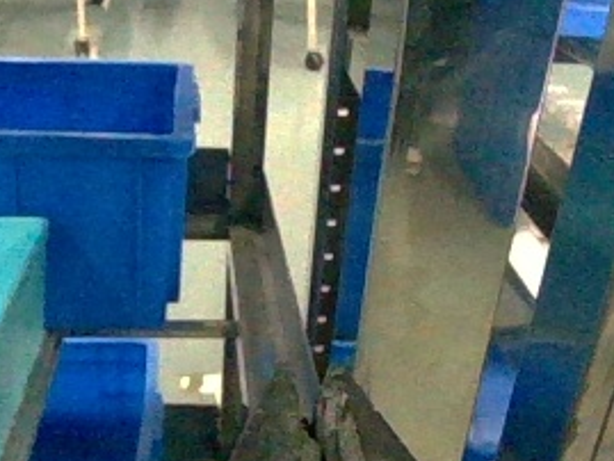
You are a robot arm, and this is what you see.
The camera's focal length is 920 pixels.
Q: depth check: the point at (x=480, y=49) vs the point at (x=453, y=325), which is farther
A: The point at (x=453, y=325).
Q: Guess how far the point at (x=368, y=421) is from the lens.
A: 8.9 cm.
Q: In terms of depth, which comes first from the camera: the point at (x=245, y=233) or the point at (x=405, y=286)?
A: The point at (x=405, y=286).
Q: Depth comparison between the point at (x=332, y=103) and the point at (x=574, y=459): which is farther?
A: The point at (x=332, y=103).
